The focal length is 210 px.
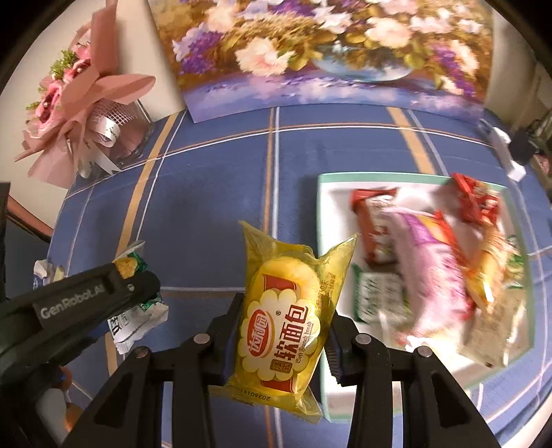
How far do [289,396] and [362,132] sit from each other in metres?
0.306

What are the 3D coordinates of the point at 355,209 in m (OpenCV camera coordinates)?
(0.074, -0.031, 0.194)

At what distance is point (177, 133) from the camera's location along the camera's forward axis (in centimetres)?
32.4

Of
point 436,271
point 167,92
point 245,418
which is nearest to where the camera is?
point 436,271

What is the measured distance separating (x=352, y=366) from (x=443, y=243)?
11.9 cm

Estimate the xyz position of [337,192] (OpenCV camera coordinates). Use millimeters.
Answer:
(63, -52, 217)

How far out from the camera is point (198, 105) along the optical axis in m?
0.292

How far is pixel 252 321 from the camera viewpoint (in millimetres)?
87

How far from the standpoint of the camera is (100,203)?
300 millimetres

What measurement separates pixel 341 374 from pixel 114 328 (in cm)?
15.7

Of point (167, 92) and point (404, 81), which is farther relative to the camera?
point (167, 92)

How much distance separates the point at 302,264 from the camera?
0.312ft

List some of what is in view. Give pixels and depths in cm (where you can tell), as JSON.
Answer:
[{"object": "yellow soft-bread packet", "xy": [286, 317], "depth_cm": 8.4}, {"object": "flower painting", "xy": [311, 52]}, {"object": "pink bouquet", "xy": [76, 103]}]

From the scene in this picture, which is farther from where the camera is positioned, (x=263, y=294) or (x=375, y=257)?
(x=375, y=257)

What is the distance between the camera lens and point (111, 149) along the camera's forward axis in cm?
26.2

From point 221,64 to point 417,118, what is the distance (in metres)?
0.331

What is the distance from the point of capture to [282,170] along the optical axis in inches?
9.66

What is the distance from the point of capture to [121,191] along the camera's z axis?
0.966 feet
